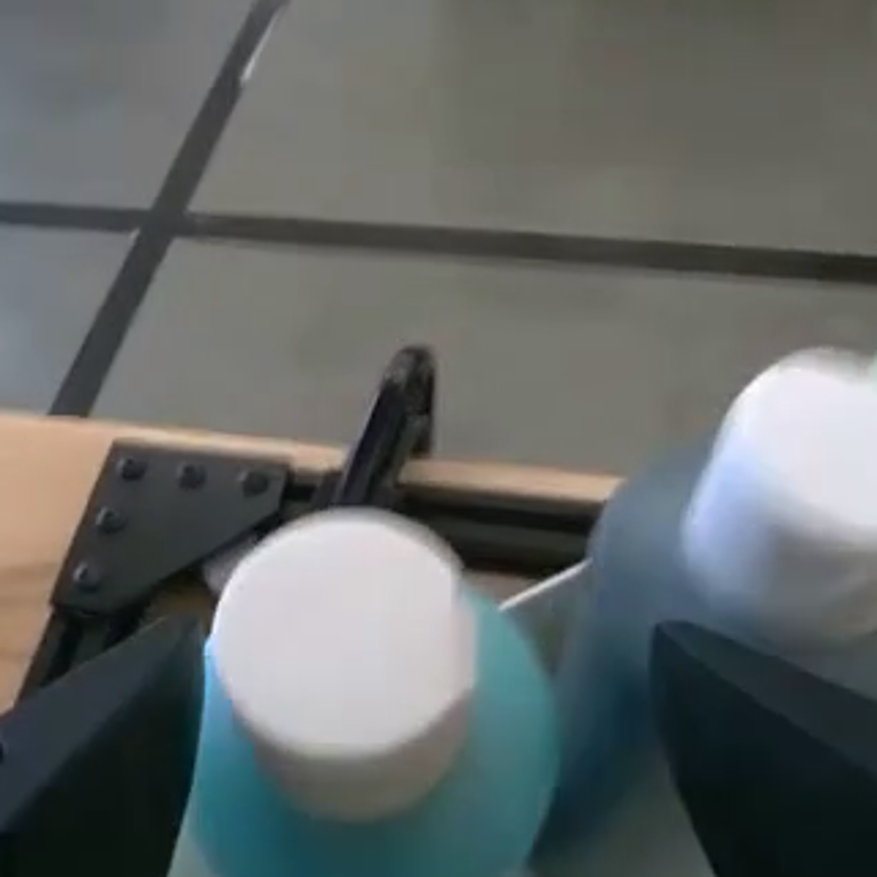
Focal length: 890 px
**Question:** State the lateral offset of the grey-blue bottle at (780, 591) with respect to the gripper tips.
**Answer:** 38 mm to the right, roughly.

